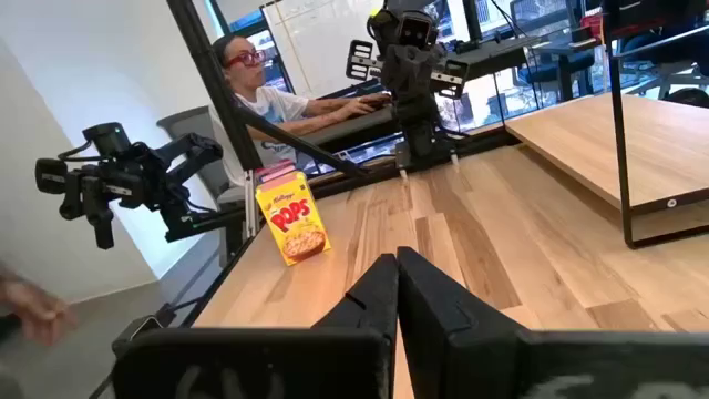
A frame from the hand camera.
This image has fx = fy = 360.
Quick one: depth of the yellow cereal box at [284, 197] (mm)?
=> It's about 517 mm away.
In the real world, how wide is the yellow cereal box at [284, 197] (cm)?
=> Somewhere near 6.9 cm.
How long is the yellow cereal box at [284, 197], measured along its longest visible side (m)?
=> Approximately 0.128 m.
